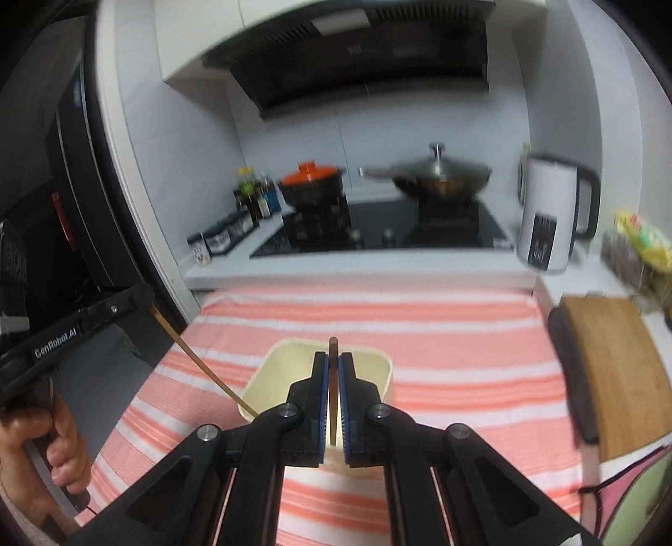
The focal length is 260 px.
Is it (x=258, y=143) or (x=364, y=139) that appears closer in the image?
(x=364, y=139)

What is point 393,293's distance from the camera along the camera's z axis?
1.842 ft

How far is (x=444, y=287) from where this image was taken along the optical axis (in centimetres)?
52.6

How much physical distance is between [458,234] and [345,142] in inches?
24.01

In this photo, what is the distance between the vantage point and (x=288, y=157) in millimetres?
1023

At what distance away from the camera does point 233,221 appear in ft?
2.94

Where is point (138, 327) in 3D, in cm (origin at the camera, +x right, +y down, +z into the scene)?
(-105.3, 20.5, 111.2)

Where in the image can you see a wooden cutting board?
(617, 370)

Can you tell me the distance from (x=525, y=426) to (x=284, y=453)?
14.78 inches

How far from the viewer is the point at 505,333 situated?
0.40m

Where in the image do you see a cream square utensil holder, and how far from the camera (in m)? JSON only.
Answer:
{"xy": [286, 370], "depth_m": 0.346}

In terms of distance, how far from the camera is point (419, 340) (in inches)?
17.57

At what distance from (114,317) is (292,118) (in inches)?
42.18

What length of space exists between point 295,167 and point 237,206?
1.017ft

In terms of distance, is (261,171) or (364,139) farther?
(261,171)

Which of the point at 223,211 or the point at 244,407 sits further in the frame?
the point at 223,211

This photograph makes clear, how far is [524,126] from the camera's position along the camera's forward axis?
2.070ft

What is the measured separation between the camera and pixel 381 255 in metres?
0.62

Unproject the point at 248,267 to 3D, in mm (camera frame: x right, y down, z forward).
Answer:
(-244, -66, 726)
